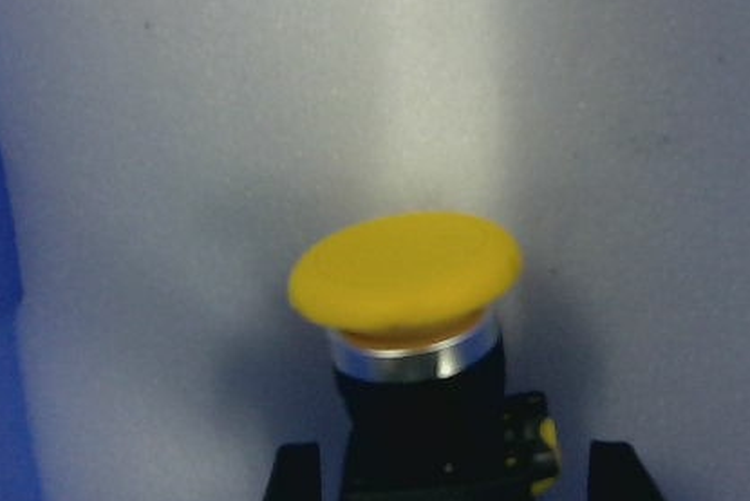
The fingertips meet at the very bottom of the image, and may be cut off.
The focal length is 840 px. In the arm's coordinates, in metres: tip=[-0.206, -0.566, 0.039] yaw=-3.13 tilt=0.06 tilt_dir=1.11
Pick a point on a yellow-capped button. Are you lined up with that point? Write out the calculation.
Yellow-capped button: pixel (418, 270)
Going straight down, the gripper lands at: (454, 490)
Offset right in the image ≈ -0.006 m
Offset up in the image ≈ 0.047 m
Image right, in the arm's axes = (cos(yaw), sin(yaw)) = (cos(-3.13), sin(-3.13)) = (-1.000, -0.012)
Image up, in the arm's axes = (-sin(yaw), cos(yaw)) = (0.012, -1.000)
Move = offset right × image right + offset up × image up = -0.006 × (-1.000, -0.012) + 0.047 × (0.012, -1.000) = (0.007, -0.047) m
New position = tip + move = (-0.206, -0.566) + (0.007, -0.047) = (-0.199, -0.613) m
Distance to move = √(0.007² + (-0.047)²) = 0.048 m
Lined up (within 0.02 m)? 0.048 ≥ 0.02, so no
